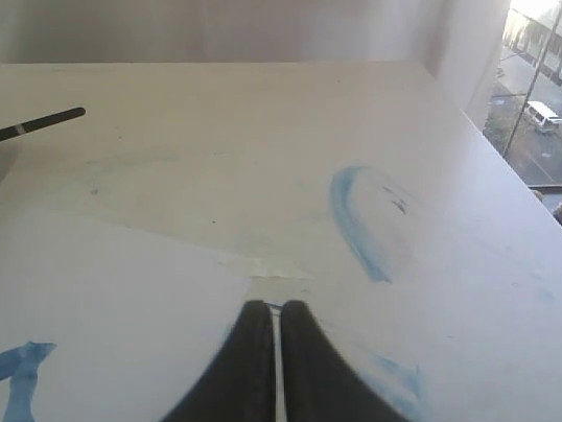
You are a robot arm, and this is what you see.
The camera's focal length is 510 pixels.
Q: Say whether the surface at x=255, y=26 sits closer to the lens than the surface at x=190, y=375 does.
A: No
Q: Could you estimate how far the surface at x=523, y=395 is from the camera? Roughly is fine.
A: About 30 cm
Q: what depth is the surface at x=531, y=255 at
Roughly is fine.
A: About 40 cm
Q: What's the front-to-back distance from the surface at x=410, y=383 to the surface at x=405, y=290, relative to the camera? Roughly is fine.
A: About 6 cm
Q: The surface at x=13, y=153 is less than 30 cm from camera, true?
A: No
Q: Checking: how far is the surface at x=410, y=383 from the surface at x=523, y=395? Roughly is fine.
A: About 6 cm
